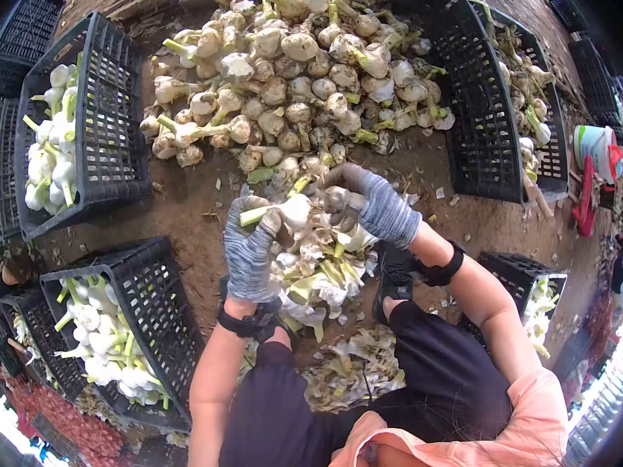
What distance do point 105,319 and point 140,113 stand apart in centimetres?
47.0

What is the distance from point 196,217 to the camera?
0.485 meters

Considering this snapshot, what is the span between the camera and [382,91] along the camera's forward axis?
0.371 metres

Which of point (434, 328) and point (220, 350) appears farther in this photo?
point (434, 328)

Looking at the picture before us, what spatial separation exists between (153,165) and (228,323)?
40.6 centimetres

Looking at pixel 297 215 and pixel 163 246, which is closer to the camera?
pixel 297 215

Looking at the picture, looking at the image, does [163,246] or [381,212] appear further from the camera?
[163,246]

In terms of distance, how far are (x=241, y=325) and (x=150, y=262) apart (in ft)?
0.864

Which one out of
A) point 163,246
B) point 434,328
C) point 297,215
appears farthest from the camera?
point 163,246

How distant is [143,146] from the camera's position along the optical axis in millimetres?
421

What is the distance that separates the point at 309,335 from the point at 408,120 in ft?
1.859

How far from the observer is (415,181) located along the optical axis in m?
0.512

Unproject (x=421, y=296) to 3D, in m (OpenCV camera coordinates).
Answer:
(0.301, 0.169, 0.590)

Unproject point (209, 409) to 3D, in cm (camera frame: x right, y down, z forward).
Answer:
(-14.3, 25.6, 25.3)

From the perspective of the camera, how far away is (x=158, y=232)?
0.486 meters

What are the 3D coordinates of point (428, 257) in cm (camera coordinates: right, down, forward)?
(14.8, 2.9, 27.6)

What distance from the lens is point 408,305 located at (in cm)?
42.1

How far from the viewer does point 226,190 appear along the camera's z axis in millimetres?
477

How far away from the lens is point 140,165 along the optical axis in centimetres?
42.3

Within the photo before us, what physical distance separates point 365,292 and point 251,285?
1.207 feet

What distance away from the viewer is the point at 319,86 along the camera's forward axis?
13.94 inches

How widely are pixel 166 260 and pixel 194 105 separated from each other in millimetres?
341

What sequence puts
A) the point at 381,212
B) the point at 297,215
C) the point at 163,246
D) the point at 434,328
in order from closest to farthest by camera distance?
the point at 381,212 < the point at 297,215 < the point at 434,328 < the point at 163,246
